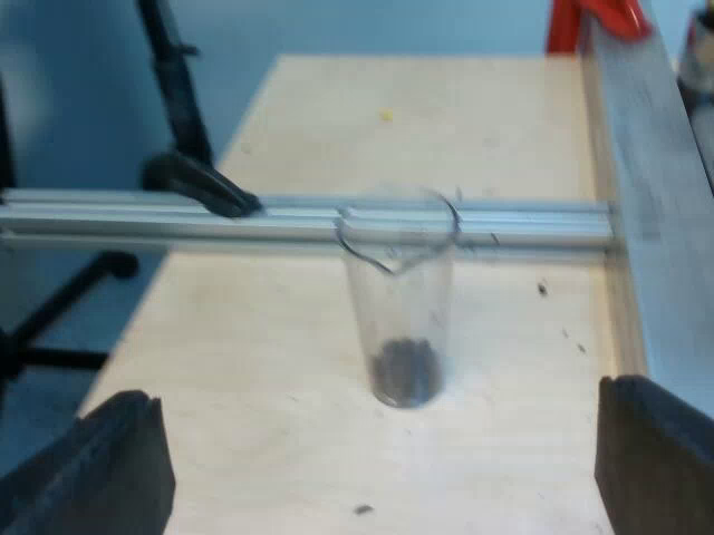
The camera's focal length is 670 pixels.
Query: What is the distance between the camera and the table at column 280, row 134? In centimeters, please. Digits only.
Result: 55.0
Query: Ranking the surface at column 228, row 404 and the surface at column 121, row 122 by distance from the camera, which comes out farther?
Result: surface at column 121, row 122
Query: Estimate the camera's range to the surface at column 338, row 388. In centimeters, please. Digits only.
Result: 36.5
